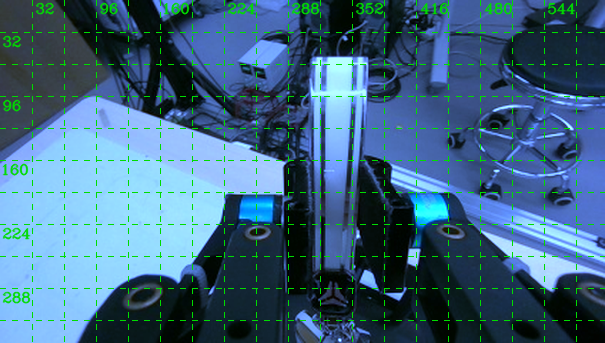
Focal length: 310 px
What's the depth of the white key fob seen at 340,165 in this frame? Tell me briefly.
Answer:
That's 9.5 centimeters.
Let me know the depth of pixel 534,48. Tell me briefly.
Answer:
Looks like 84.4 centimeters.
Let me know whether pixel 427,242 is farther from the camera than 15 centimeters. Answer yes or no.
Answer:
No.
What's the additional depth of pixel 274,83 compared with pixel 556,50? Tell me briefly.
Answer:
It's 70.7 centimeters farther away.
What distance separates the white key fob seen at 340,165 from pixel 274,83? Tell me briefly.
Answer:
150.7 centimeters or so.
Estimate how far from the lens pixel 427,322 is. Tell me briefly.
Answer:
Around 6.7 centimeters.
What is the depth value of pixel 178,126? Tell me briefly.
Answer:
Somewhere near 55.0 centimeters.
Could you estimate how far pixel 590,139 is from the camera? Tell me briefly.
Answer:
116.9 centimeters from the camera.
